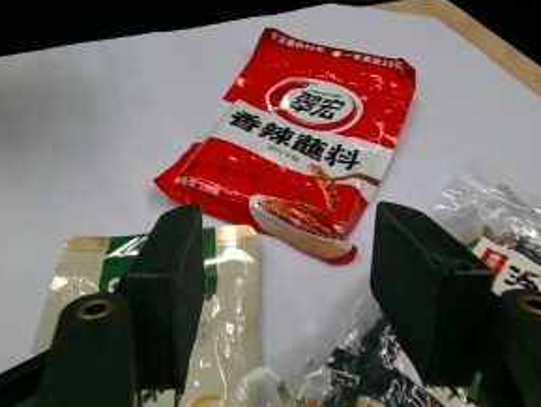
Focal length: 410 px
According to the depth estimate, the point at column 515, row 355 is 2.4 in from the camera.
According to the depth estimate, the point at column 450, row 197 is 12.2 in from the camera.
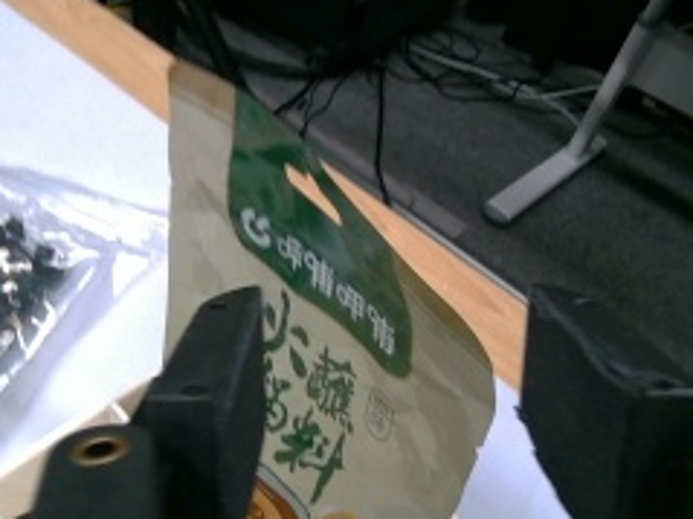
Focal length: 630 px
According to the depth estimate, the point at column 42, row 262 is 12.2 in from the camera.
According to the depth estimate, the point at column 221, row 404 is 2.8 in from the camera.
